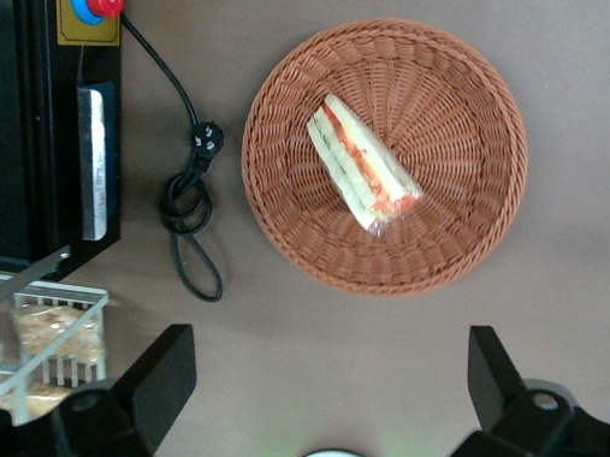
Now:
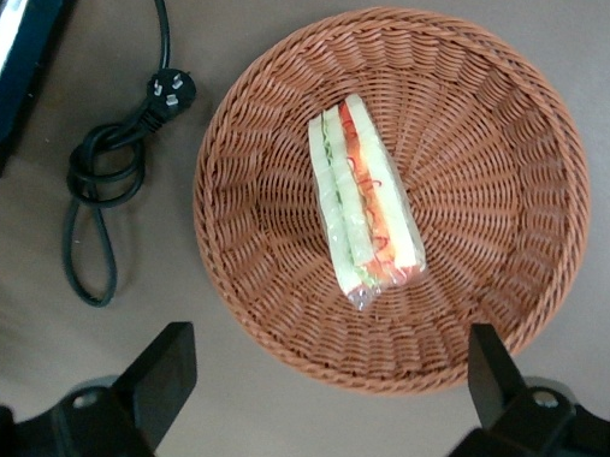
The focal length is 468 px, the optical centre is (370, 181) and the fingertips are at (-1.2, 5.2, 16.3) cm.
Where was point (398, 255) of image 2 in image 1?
[391, 193]
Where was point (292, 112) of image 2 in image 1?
[293, 121]
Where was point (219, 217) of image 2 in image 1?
[272, 211]
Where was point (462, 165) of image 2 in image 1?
[423, 114]
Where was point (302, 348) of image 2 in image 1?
[361, 278]
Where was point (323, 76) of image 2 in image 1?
[304, 89]
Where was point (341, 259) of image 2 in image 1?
[356, 209]
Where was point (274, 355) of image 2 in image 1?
[344, 289]
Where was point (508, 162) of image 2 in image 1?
[456, 99]
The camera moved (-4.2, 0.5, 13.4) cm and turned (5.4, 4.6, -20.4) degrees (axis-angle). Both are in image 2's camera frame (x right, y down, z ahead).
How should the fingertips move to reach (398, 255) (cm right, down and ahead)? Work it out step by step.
Match in image 1: (391, 193)
Lens distortion: small
With the camera's turn undone = (391, 193) rotated by (-5.4, -4.6, 20.4) degrees = (341, 236)
Shift in x = 341 − 398 = -57 px
Pixels from centre = 341 − 370 = -29 px
Depth = (focal length × move right − pixels from centre × move ahead) ÷ shift = (468 × (-4.2) − (-29) × 13.4) ÷ (-57) = (-1965.6 − (-388.6)) ÷ (-57) = -1577 ÷ (-57) = 27.7 cm
Right of the camera = (x − centre x) × depth ÷ focal length = (398 − 370) × 27.7 ÷ 468 = 1.7 cm
Down from the camera = (y − centre y) × depth ÷ focal length = (255 − 181) × 27.7 ÷ 468 = 4.4 cm
Offset = (right, down, depth) − fingertips = (1.7, 4.4, 27.7) − (-1.2, 5.2, 16.3) = (2.9, -0.8, 11.4) cm
Would closing now pinch that exact spot? no
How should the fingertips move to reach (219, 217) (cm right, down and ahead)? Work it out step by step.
Match in image 1: (272, 211)
Lens distortion: small
With the camera's turn undone = (272, 211) rotated by (-5.4, -4.6, 20.4) degrees = (220, 212)
Shift in y = 212 − 217 = -5 px, too small to triangulate
Estimated depth ≈ 36.1 cm
Right of the camera = (x − centre x) × depth ÷ focal length = (219 − 370) × 36.1 ÷ 468 = -11.6 cm
Down from the camera = (y − centre y) × depth ÷ focal length = (217 − 181) × 36.1 ÷ 468 = 2.8 cm
Offset = (right, down, depth) − fingertips = (-11.6, 2.8, 36.1) − (-1.2, 5.2, 16.3) = (-10.4, -2.4, 19.8) cm
Would closing now pinch that exact spot? no
